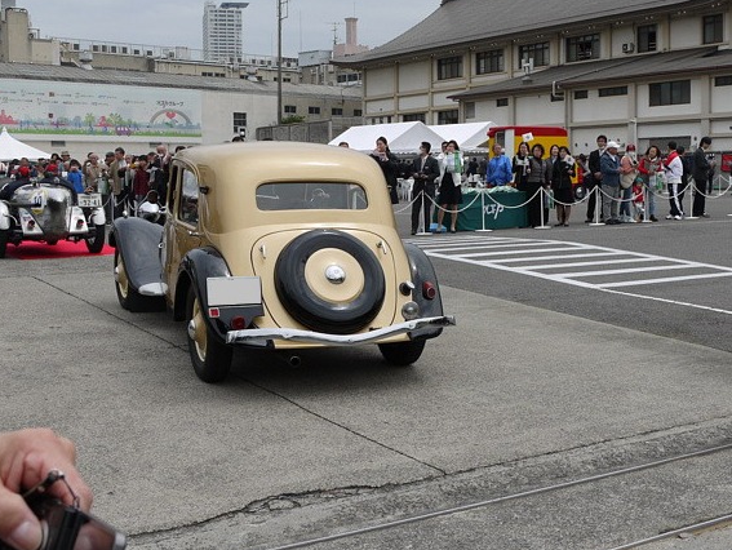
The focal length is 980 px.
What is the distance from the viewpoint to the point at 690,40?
43263mm

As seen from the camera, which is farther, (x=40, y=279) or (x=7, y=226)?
(x=7, y=226)

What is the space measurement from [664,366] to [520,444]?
2427 mm

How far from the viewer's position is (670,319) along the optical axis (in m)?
9.74

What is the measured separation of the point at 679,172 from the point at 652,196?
1.27 metres

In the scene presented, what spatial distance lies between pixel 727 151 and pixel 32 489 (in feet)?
125

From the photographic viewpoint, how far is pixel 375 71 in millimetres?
59621

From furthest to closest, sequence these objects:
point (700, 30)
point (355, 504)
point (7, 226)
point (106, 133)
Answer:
point (106, 133), point (700, 30), point (7, 226), point (355, 504)

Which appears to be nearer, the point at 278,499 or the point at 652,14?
the point at 278,499

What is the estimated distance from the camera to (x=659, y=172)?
963 inches

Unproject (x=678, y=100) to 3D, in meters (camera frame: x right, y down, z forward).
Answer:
(13.50, -7.56, 41.53)

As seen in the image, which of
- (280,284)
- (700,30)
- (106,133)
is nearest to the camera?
(280,284)

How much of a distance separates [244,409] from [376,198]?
2.36 meters

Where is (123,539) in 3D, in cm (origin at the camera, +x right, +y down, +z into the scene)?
(-41, 44, 171)

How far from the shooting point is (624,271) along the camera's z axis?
13166 millimetres

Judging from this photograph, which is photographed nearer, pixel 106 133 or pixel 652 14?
pixel 652 14

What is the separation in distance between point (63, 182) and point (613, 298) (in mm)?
10348

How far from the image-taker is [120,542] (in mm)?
1679

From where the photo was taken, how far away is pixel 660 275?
1274cm

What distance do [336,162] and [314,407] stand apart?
7.93 feet

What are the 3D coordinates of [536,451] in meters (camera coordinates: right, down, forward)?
(1.01, 1.04, 5.79)

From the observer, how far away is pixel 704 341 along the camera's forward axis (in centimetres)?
872

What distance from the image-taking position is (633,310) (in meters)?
10.3
